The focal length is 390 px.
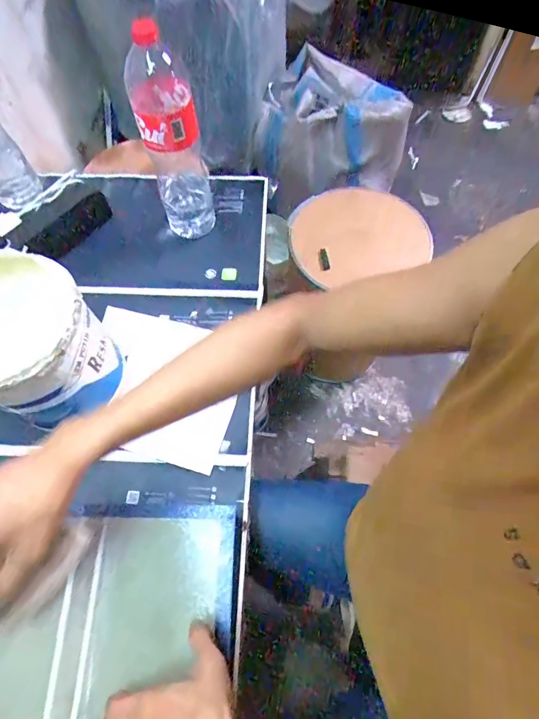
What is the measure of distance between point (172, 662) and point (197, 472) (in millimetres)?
218

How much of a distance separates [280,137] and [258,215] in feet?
1.337

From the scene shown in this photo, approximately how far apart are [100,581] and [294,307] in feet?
1.133

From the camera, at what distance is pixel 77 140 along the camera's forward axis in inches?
46.81

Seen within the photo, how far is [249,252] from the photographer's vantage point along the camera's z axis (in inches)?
31.21

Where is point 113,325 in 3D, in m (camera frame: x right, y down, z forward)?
(-0.257, -0.056, 0.647)

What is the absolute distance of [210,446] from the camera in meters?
0.563

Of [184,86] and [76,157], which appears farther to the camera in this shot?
[76,157]

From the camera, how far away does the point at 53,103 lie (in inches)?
44.16

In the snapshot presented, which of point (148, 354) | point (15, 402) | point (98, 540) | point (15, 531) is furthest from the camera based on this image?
point (148, 354)

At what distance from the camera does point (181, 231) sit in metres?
0.721

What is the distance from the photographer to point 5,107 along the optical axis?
0.945 meters

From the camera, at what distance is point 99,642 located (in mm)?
386

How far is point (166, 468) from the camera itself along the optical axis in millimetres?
556

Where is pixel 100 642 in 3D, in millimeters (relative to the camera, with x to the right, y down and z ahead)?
(-166, 278, 386)

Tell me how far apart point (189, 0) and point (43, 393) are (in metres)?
0.519

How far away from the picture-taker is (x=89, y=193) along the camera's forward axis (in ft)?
2.442

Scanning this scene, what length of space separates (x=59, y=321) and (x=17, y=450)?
256 mm

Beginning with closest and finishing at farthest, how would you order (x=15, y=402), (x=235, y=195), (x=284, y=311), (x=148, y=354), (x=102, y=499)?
(x=284, y=311) → (x=15, y=402) → (x=102, y=499) → (x=148, y=354) → (x=235, y=195)

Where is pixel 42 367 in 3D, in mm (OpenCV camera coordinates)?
(-246, 9, 425)

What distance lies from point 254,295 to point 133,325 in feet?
0.679

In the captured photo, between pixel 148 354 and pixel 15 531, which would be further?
pixel 148 354

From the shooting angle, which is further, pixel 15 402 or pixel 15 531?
pixel 15 402
